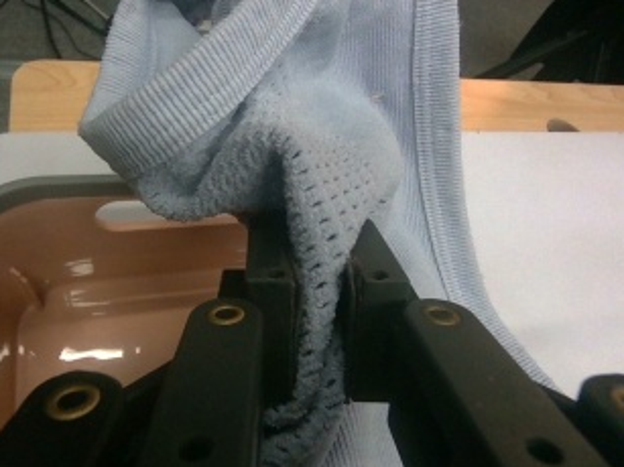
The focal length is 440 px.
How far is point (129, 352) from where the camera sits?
23.1 cm

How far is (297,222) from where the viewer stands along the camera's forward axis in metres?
0.09

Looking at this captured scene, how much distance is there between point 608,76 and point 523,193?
4.296 feet

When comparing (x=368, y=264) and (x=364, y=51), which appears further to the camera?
(x=364, y=51)

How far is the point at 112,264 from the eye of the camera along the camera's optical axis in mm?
228

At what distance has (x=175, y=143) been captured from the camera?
91 millimetres

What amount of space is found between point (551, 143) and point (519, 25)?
71.81 inches

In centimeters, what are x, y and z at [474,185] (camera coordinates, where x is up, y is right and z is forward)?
(4.1, 13.8, 39.5)

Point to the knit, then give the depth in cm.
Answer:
(314, 191), 9.0 cm

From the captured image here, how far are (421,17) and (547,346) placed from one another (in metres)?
0.27

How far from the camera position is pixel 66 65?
13.49 inches

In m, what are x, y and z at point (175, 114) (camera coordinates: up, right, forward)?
(0.025, -0.028, 0.089)

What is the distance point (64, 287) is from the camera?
225 millimetres

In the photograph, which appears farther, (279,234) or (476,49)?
(476,49)

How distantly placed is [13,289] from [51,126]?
0.16 m

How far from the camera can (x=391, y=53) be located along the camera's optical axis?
15.0 centimetres

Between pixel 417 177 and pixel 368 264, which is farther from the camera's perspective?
pixel 417 177

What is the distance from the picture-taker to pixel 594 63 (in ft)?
4.68
